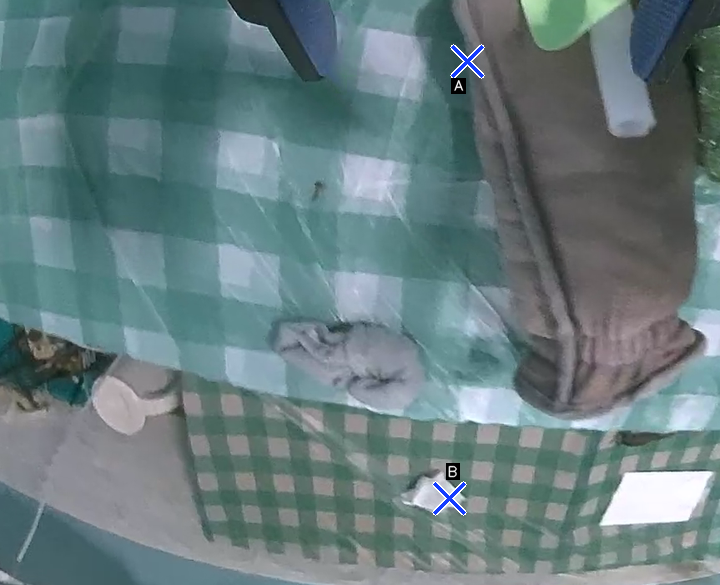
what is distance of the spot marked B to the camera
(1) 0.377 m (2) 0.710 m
(2)
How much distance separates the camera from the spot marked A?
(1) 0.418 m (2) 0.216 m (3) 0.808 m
(2)
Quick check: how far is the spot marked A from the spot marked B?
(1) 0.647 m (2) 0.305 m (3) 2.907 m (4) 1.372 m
(1)
